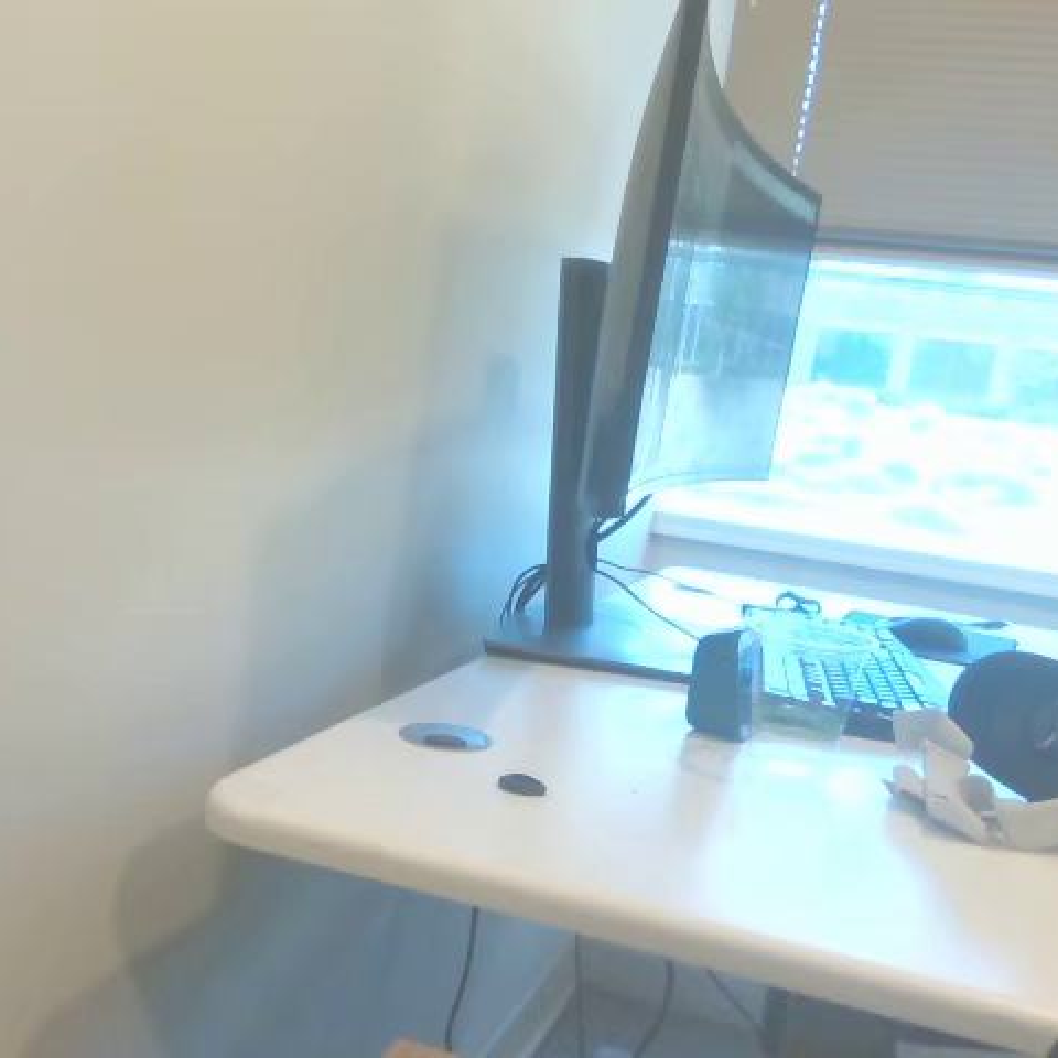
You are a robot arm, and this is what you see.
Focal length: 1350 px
1. Suppose the picture is rotated 270 degrees clockwise. Is the keyboard at pixel (843, 682) then in the top or bottom half?
(1) bottom (2) top
2
2. The dark rounded headset at pixel (1045, 724) would end up on which side, left or right, if the picture were turned through 360°?
(1) right (2) left
1
3. Reading the picture as a north-up map, is the dark curved monitor at pixel (699, 307) further north than the dark rounded headset at pixel (1045, 724)?
(1) no (2) yes
2
4. Because of the dark curved monitor at pixel (699, 307), which side of the frame is the safe lane, right or left?
(1) left (2) right
1
5. Which side of the dark rounded headset at pixel (1045, 724), left or right from the camera's view, is nearer to the dark curved monitor at pixel (699, 307) for a hand to reach in?
(1) right (2) left
2
